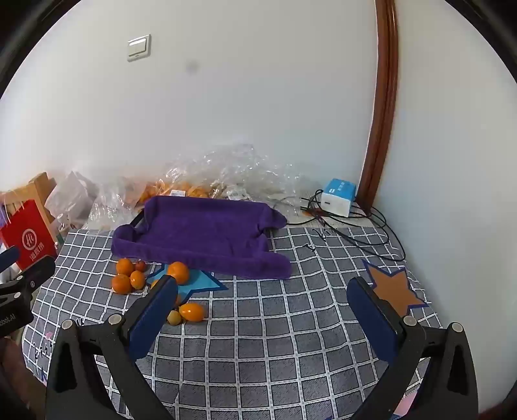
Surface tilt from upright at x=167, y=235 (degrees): 89
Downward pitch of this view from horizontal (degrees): 32
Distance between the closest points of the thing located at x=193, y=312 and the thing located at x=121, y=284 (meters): 0.12
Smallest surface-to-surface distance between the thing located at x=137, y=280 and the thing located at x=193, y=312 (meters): 0.10
